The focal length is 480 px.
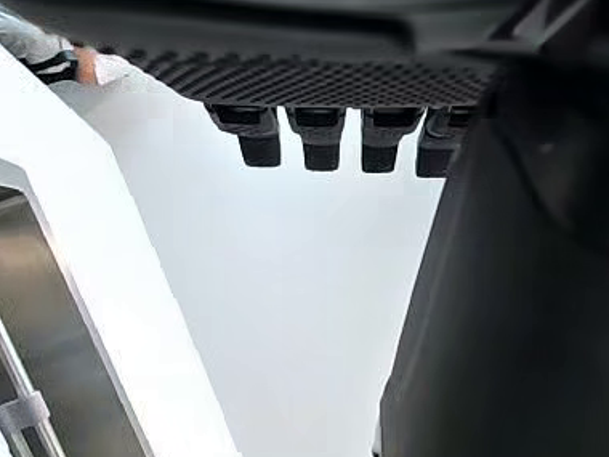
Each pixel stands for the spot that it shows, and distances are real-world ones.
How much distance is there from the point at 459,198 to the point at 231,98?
53 mm

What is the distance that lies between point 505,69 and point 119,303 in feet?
1.940

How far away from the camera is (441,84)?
0.071 meters

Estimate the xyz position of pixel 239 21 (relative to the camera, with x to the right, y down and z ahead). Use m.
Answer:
(-0.007, -0.022, 0.052)

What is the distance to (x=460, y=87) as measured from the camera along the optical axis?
7.1 centimetres

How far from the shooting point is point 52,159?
0.551m

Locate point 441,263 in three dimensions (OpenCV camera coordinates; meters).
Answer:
(0.018, 0.005, 0.061)

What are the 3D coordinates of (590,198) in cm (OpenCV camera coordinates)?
(2.9, -0.3, 4.6)

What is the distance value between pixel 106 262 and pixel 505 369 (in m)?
0.618

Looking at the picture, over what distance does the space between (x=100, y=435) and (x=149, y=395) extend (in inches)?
6.20

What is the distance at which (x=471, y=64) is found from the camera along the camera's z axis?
5.5 cm

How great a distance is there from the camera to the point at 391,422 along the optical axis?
0.227 feet

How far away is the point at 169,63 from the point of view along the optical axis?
0.075 meters

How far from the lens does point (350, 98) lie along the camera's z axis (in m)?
0.087

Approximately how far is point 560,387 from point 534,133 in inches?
1.10

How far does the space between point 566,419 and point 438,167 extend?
3.48 inches

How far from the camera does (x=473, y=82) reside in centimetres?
6.7

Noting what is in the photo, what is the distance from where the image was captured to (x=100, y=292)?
523 mm
